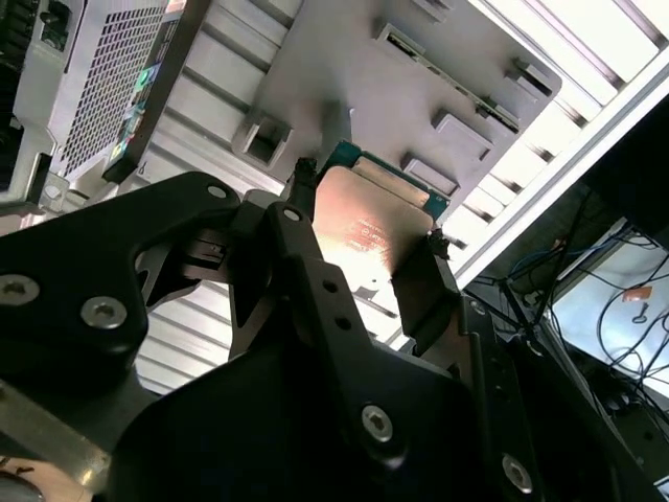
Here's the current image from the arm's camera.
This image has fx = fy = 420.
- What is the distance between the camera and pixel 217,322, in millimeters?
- around 508 millimeters
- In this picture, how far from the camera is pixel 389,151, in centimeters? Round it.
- around 38 centimeters
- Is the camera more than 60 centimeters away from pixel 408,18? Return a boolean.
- false
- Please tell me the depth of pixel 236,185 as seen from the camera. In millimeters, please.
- around 408 millimeters
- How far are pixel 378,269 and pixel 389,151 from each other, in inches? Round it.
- around 10 inches
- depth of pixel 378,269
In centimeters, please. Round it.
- around 15 centimeters
